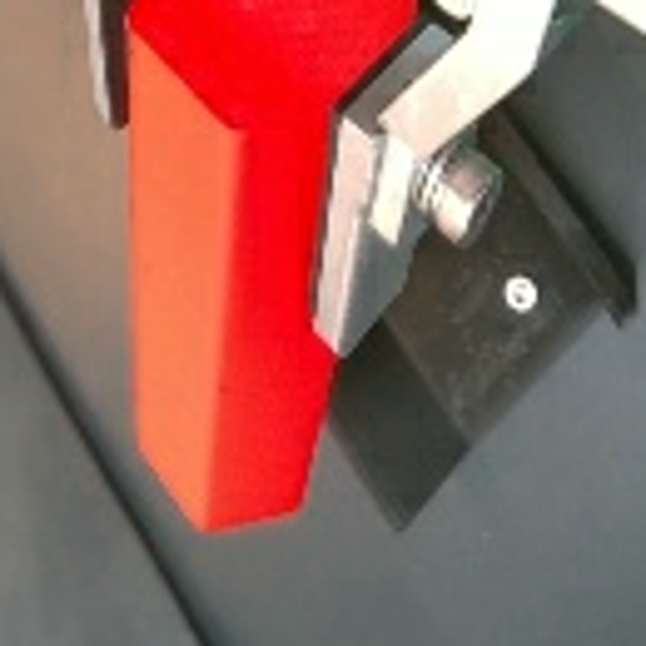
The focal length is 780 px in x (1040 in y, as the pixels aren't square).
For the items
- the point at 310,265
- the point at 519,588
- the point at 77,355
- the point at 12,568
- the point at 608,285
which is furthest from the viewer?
the point at 77,355

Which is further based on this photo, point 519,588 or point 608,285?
point 519,588

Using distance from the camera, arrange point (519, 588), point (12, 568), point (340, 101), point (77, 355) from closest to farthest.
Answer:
point (340, 101) < point (519, 588) < point (12, 568) < point (77, 355)

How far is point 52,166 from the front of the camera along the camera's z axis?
37.6 centimetres

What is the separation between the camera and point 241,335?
0.14 meters

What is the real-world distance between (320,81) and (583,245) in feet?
0.46

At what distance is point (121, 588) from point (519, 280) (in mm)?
210

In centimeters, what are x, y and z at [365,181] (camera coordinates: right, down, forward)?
(0.6, -1.5, 11.5)

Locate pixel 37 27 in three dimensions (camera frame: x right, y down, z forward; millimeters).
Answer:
(-141, -111, 369)

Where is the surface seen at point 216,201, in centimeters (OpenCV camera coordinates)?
(-1.7, -1.5, 12.4)

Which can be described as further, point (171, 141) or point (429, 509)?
point (429, 509)

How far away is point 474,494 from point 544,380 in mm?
45

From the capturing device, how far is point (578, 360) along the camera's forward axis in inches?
11.98

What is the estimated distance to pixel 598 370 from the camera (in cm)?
30.3

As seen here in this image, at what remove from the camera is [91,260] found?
0.37 metres

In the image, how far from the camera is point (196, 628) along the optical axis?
0.38 metres

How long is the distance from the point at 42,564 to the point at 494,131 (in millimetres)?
252

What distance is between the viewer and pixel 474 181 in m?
0.11

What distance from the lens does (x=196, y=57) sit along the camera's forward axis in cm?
12.1

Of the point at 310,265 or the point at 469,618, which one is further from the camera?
the point at 469,618

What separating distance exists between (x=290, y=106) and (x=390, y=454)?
19.8 cm

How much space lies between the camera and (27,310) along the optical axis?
0.39 metres

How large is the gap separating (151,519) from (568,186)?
0.730ft
